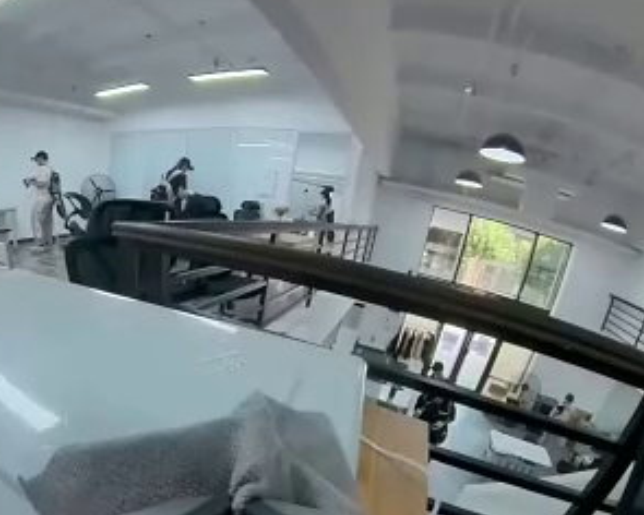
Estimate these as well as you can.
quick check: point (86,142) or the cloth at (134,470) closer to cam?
Should be the cloth at (134,470).
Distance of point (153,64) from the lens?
Roughly 4.98 m.
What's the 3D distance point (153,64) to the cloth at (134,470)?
Somewhere around 6.52 m.
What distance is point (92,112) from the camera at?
About 5.28 m.
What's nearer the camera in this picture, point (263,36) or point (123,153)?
point (263,36)
